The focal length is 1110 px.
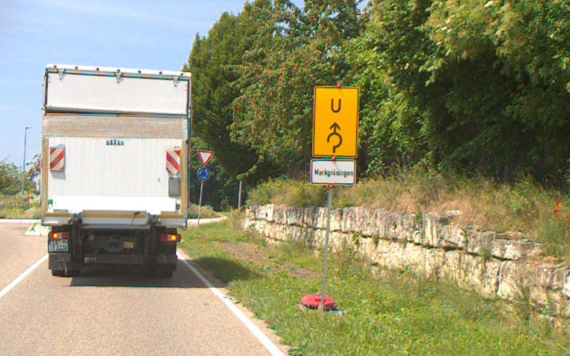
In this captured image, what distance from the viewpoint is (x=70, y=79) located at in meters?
18.5

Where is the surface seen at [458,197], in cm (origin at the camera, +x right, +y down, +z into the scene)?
(285, 31, 1887)

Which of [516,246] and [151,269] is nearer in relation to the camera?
[516,246]

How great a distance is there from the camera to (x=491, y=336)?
12.9 m

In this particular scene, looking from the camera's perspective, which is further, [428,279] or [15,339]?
[428,279]

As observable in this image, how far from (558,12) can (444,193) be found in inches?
177

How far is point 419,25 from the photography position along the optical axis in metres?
19.6

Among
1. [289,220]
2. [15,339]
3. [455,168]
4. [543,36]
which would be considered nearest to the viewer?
[15,339]

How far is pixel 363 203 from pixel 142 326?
39.1 ft

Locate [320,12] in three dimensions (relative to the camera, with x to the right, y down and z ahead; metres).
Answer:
(0.89, -4.02, 28.60)

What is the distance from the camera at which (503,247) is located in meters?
15.2

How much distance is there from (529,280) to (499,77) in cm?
604

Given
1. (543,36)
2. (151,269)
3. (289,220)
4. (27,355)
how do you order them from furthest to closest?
(289,220) → (151,269) → (543,36) → (27,355)

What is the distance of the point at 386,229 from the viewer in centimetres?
2150

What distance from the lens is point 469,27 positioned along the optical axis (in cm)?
1685

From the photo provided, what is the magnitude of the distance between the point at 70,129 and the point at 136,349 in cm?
775

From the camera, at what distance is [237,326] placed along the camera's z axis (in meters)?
13.7

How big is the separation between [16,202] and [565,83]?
2047 inches

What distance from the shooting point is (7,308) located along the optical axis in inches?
595

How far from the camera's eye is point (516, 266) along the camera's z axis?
570 inches

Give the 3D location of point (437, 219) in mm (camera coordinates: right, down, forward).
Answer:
(2440, 649, 18243)

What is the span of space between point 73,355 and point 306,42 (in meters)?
17.8

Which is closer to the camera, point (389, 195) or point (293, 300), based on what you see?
point (293, 300)
